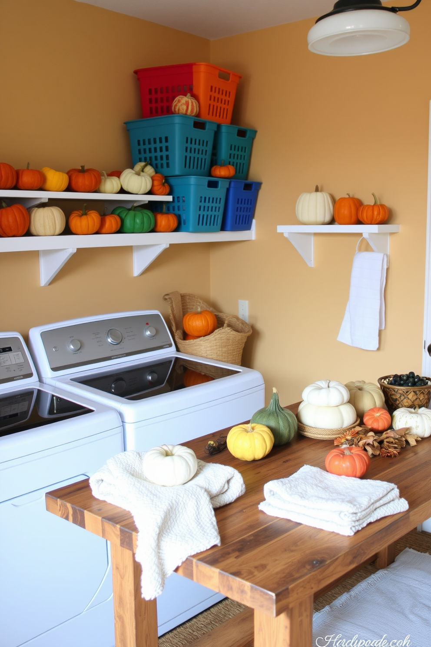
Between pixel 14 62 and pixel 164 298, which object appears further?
pixel 164 298

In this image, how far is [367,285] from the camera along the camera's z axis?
2594mm

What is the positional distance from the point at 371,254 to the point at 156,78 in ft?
4.20

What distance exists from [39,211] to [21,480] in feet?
3.34

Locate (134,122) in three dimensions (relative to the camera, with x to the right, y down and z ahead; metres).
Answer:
(-0.37, -0.93, 2.69)

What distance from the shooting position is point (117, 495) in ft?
4.14

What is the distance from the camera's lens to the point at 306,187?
2.87m

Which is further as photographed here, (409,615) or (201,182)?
(201,182)

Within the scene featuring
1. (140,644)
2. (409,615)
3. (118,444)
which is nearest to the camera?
(140,644)

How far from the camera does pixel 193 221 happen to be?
2.74 meters

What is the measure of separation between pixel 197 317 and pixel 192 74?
43.9 inches

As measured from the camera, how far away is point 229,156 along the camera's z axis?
290 cm

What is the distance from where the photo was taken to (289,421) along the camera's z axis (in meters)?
1.59

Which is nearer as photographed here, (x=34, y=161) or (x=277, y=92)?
(x=34, y=161)

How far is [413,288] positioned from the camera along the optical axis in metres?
2.55

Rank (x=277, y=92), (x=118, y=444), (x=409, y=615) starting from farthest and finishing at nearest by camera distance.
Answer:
(x=277, y=92), (x=118, y=444), (x=409, y=615)

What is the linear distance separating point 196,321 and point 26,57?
53.2 inches

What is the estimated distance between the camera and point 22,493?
5.75 ft

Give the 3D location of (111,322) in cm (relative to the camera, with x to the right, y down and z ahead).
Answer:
(-48, 0, 266)

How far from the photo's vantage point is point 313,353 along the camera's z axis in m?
2.96

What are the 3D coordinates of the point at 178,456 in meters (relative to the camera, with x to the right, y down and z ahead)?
(-0.08, 0.30, 1.29)

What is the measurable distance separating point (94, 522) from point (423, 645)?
0.91 metres

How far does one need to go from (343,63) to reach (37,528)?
2.31 metres
